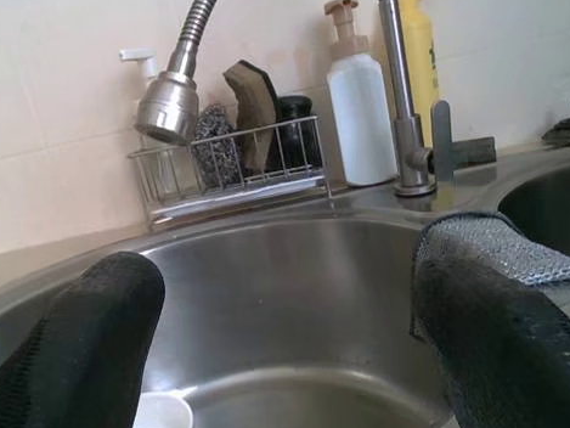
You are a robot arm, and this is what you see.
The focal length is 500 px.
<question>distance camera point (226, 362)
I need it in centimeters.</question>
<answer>50.8 cm</answer>
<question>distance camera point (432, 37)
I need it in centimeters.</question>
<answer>52.8 cm</answer>
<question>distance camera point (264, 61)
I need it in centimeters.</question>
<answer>56.1 cm</answer>
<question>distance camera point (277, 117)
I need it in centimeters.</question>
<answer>49.9 cm</answer>
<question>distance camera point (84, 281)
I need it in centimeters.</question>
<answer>8.5 cm</answer>
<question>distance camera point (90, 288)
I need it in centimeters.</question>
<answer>8.1 cm</answer>
